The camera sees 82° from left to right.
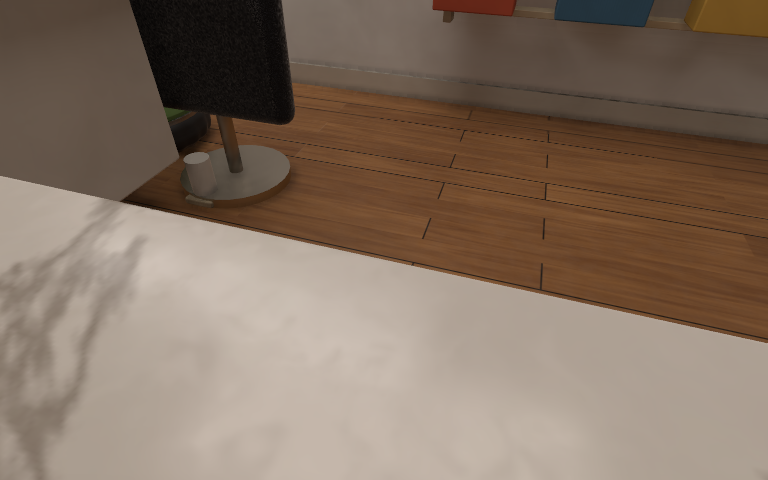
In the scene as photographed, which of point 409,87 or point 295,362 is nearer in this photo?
point 295,362

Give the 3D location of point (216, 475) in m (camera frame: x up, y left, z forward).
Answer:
(-0.089, 0.063, 0.165)

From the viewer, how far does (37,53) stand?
1.064 metres

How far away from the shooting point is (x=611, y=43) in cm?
209.4

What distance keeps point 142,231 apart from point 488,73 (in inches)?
92.96

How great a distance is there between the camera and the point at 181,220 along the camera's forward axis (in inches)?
11.26

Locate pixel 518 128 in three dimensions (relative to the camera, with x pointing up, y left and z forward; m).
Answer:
(0.571, -0.688, 2.245)

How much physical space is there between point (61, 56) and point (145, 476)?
1328 millimetres

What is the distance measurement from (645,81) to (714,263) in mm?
1107

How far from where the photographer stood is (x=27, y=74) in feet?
3.450

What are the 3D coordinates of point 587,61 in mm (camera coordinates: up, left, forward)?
(884, -1007, 2171)

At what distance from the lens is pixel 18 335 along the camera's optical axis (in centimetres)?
21.4

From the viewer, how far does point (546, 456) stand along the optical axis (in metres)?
0.172

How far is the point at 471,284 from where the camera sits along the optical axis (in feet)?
0.800

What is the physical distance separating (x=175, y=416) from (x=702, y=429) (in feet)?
0.716

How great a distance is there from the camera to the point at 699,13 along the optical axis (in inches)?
66.12

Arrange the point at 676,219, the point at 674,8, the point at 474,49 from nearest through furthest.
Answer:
the point at 676,219
the point at 674,8
the point at 474,49

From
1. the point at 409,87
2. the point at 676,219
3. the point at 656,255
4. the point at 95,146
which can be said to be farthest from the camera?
the point at 409,87

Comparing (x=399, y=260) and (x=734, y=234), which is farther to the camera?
(x=734, y=234)

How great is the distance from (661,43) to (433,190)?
1.319 m

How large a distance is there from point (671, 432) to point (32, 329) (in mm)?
296

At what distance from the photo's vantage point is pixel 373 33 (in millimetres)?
2400
